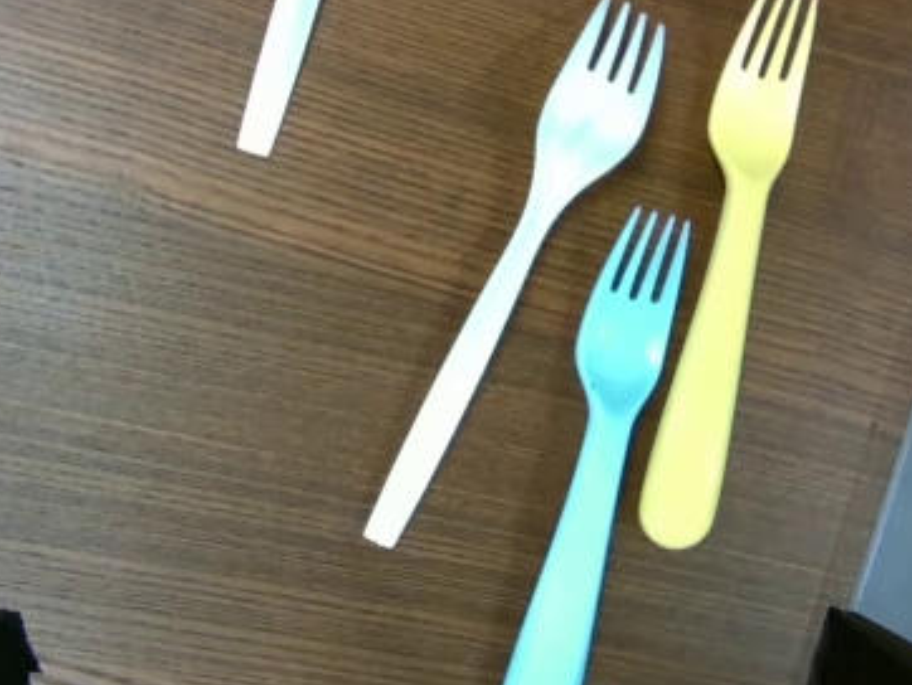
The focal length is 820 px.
How far to the side of the end effector does the pale-yellow plastic fork at (762,81) lie? In inches, please. Just the number. Use signs: + is right.
Answer: 3.8
how far ahead of the gripper tips is the white handle at (464,363) along its axis
In inches, please. Just the number.
Answer: 5.2
If the end effector wanted to touch the white fork at (600,99), how should it shift along each of its own axes? In inches, please. Just the number. Use signs: + is right and down and forward.
Answer: (1.9, -1.5, 6.2)
Project the fingertip-to-pale-yellow plastic fork at (762,81) vector onto the approach axis: how long is it? In inches, please. Just the number.
Answer: 6.9
Give me the side offset to the blue fork at (628,323), measured from the fingertips. In inches, please. Just the number. Count right as positive.
Answer: 2.3
Teleop check: in the wrist view, should I jog up or down to line up with the pale-yellow plastic fork at (762,81), and how far? In inches, please. Just the number. Positive means down.
Answer: -1.6
